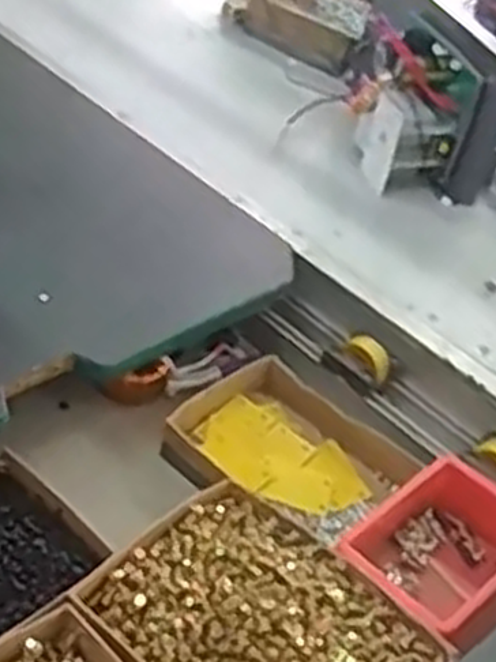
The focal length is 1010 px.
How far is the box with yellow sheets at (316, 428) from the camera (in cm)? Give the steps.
Edge pixels: (196, 393), (364, 515)
Real span ≈ 17.2 cm
Apparent span = √((364 − 196)² + (515 − 393)²) = 208 px
Distance = focal length × real span / apparent span = 1010 × 17.2 / 208 = 83.5 cm
